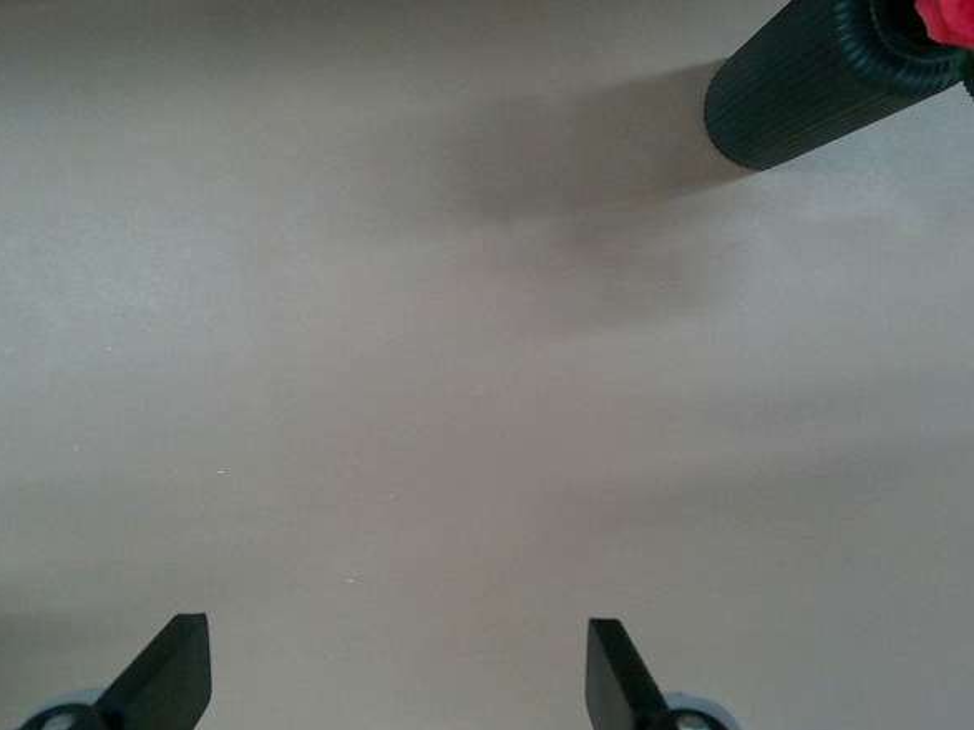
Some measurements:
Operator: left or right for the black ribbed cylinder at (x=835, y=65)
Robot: To reach the black ribbed cylinder at (x=835, y=65), the hand has to go right.
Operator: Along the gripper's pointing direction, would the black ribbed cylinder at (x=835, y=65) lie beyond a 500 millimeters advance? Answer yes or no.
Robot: no
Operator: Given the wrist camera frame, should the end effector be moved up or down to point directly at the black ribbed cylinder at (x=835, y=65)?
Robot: The gripper, to aim squarely at the black ribbed cylinder at (x=835, y=65), must move in the image up.
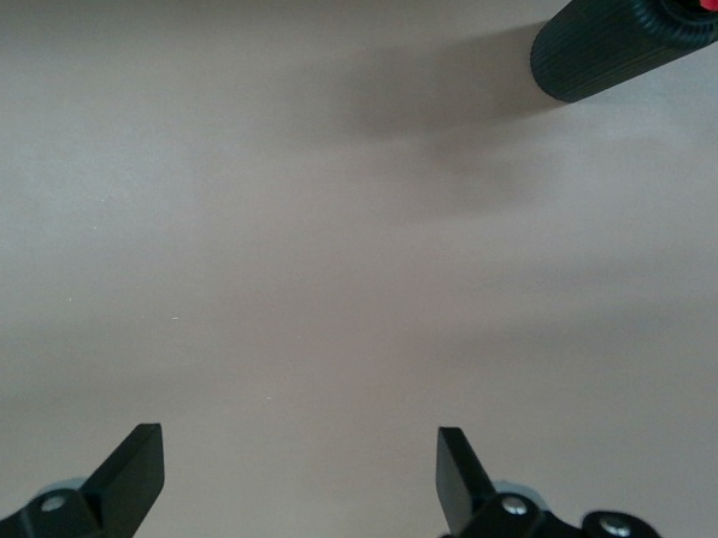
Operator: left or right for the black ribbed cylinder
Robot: To reach the black ribbed cylinder, the hand has to go right.
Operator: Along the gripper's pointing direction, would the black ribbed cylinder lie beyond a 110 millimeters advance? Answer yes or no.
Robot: yes
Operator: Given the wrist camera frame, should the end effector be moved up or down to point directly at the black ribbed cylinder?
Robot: The gripper, to aim squarely at the black ribbed cylinder, must move in the image up.
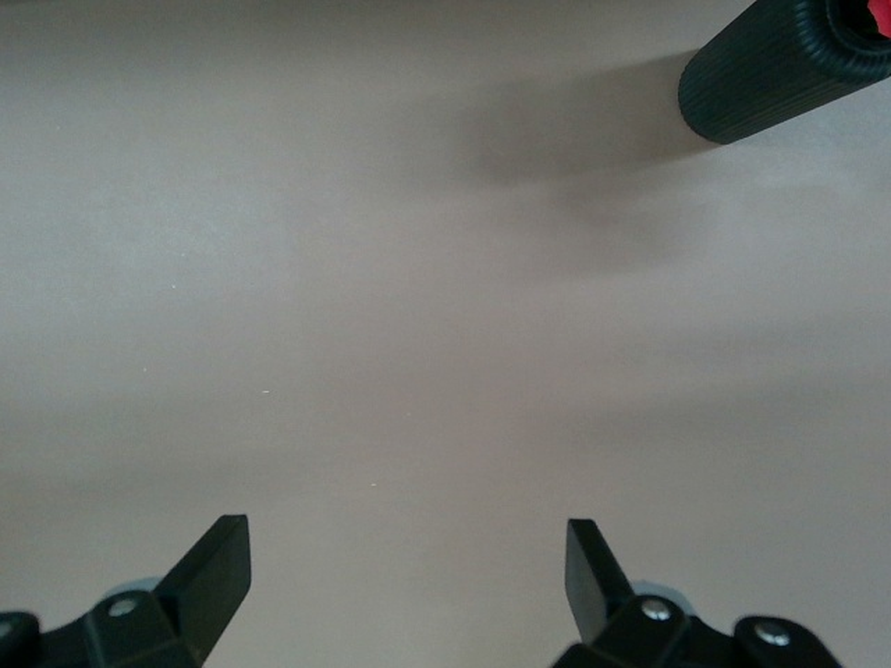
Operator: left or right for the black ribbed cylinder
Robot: To reach the black ribbed cylinder, the hand has to go right.
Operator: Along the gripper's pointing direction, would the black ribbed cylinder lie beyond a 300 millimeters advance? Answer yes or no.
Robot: no
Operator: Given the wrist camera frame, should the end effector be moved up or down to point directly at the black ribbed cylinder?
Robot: The gripper, to aim squarely at the black ribbed cylinder, must move in the image up.
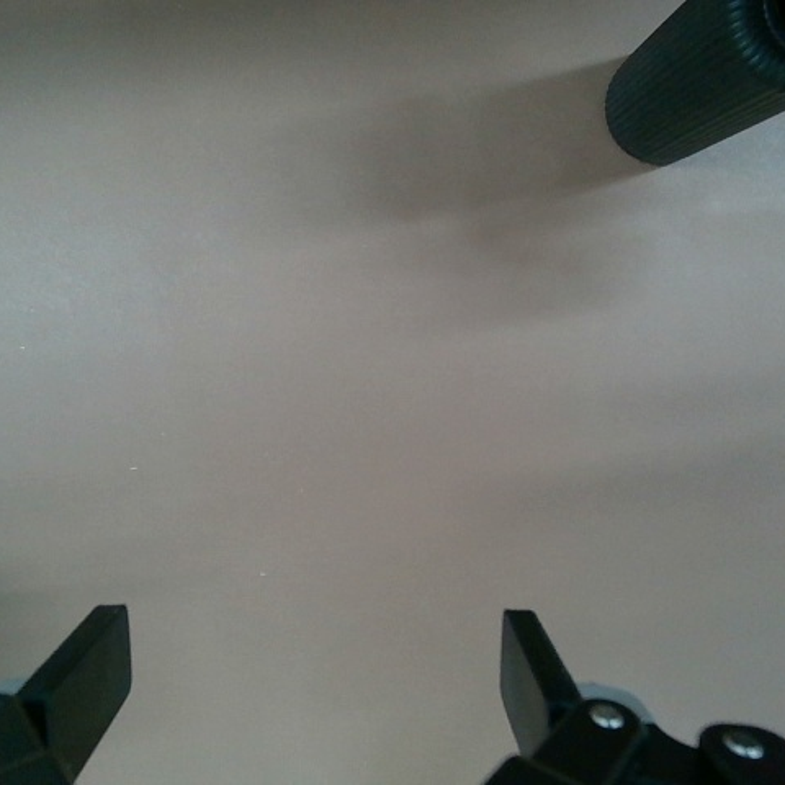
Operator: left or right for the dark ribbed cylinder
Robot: To reach the dark ribbed cylinder, the hand has to go right.
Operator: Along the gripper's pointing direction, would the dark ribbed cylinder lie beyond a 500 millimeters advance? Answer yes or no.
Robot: no
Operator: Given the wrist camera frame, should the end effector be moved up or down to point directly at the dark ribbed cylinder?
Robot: The gripper, to aim squarely at the dark ribbed cylinder, must move in the image up.
